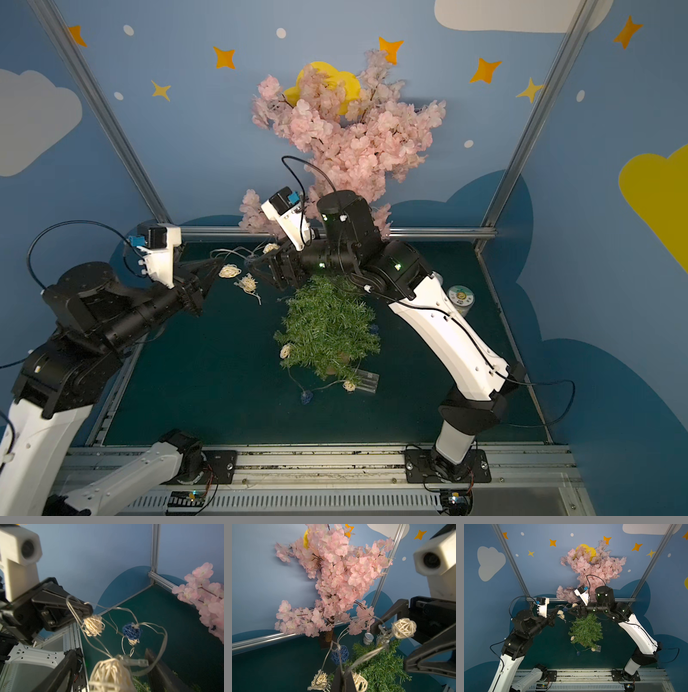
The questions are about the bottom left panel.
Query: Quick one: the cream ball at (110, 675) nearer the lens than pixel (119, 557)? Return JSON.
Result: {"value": true}
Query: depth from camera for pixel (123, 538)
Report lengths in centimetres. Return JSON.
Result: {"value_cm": 55.2}
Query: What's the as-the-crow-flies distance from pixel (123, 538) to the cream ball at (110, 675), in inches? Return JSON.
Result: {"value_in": 25.6}
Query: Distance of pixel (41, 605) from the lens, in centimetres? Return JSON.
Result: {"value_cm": 14.2}
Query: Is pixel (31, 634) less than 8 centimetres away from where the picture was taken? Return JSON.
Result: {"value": false}
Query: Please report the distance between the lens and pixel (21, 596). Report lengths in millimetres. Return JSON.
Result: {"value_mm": 134}
